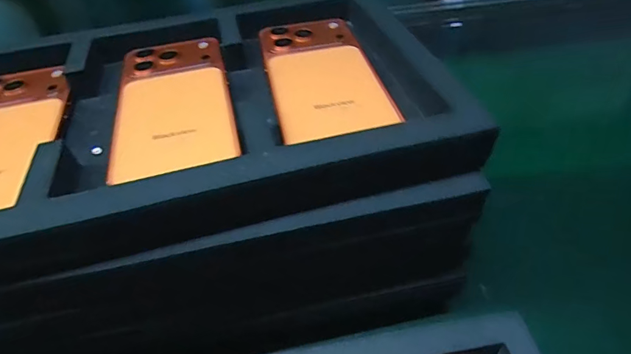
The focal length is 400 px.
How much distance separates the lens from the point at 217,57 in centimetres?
31.4

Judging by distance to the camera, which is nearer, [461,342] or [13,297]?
[13,297]

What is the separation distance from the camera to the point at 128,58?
1.037ft

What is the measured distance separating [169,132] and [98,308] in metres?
0.114

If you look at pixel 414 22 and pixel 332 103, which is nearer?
pixel 332 103

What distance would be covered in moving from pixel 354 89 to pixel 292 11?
0.132m

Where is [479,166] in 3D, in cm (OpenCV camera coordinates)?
(9.7, -0.6, 23.9)

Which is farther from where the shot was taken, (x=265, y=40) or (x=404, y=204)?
(x=265, y=40)

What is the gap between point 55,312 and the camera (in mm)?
227

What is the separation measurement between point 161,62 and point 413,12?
33.36 inches

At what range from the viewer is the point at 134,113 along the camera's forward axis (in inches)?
10.42

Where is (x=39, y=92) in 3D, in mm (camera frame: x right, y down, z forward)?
(-202, -62, 294)

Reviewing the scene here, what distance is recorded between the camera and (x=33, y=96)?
0.292 m

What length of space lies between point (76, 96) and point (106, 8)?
98.7 cm

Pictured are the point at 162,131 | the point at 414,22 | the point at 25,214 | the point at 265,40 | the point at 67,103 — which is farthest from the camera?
the point at 414,22

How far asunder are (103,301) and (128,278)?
21 millimetres

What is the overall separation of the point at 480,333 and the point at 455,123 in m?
0.140

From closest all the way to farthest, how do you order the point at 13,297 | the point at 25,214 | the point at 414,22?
the point at 25,214 < the point at 13,297 < the point at 414,22

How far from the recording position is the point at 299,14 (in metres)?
0.362

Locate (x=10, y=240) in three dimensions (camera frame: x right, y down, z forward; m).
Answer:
(-0.138, 0.029, 0.182)

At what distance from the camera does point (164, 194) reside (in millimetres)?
194

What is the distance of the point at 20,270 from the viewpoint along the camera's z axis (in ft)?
0.645

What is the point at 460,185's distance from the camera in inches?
9.14
